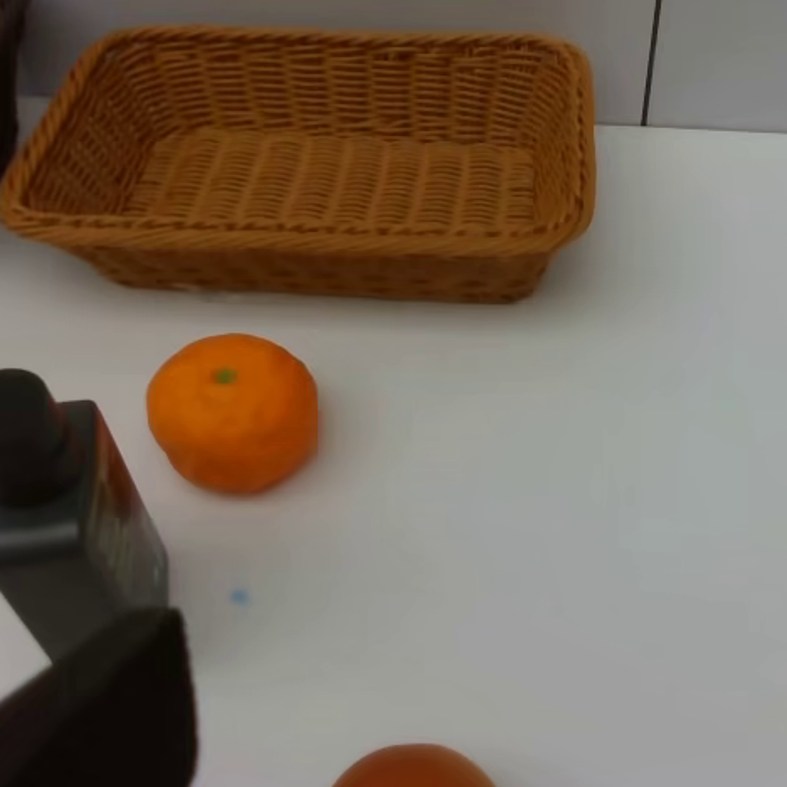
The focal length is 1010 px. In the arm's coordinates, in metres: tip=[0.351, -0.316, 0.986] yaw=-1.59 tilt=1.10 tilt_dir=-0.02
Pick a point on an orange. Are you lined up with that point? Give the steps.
Orange: pixel (232, 411)
Where the gripper would land, going straight down: below the picture
Gap right in the picture ≈ -0.133 m
Gap up in the picture ≈ 0.222 m
Picture right, in the arm's axes = (cos(yaw), sin(yaw)) = (cos(-1.59), sin(-1.59)) = (-0.019, -1.000)
Picture up, in the arm's axes = (-sin(yaw), cos(yaw)) = (1.000, -0.019)
Move = gap right × picture right + gap up × picture up = -0.133 × (-0.019, -1.000) + 0.222 × (1.000, -0.019) = (0.225, 0.129) m
Goal = tip + move = (0.351, -0.316) + (0.225, 0.129) = (0.576, -0.187) m
Distance to move = √(0.225² + 0.129²) = 0.259 m
Lined up (within 0.02 m)? 0.259 ≥ 0.02, so no
